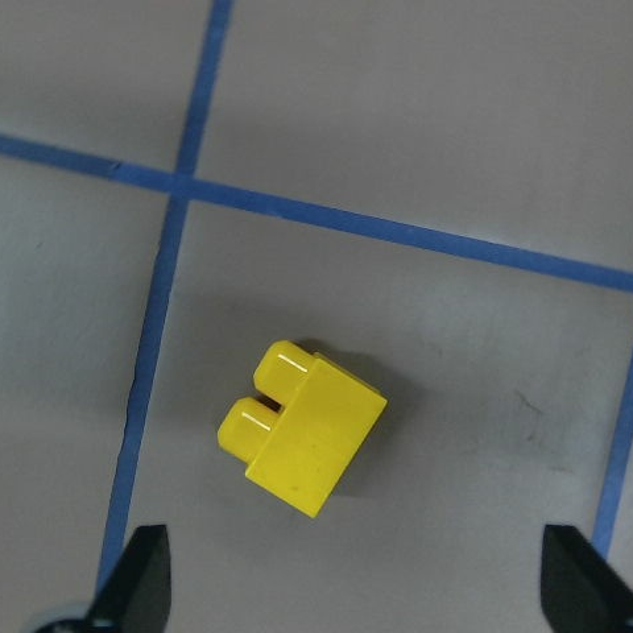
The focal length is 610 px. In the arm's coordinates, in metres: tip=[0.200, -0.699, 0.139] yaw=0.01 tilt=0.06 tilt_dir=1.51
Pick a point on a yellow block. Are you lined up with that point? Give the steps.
Yellow block: pixel (296, 449)
Going straight down, the gripper lands at: (339, 437)
Offset right in the picture ~ -0.019 m
Offset up in the picture ~ -0.005 m
Picture right, in the arm's axes = (cos(yaw), sin(yaw)) = (cos(0.01), sin(0.01)) = (1.000, 0.010)
Picture up, in the arm's axes = (-sin(yaw), cos(yaw)) = (-0.010, 1.000)
Move = offset right * picture right + offset up * picture up = -0.019 * (1.000, 0.010) + (-0.005) * (-0.010, 1.000) = (-0.019, -0.005) m
Goal = tip + move = (0.200, -0.699) + (-0.019, -0.005) = (0.181, -0.704) m
Length of the move = sqrt((-0.019)**2 + (-0.005)**2) = 0.01965 m
Lined up (within 0.02 m)? 0.01965 < 0.02, so yes
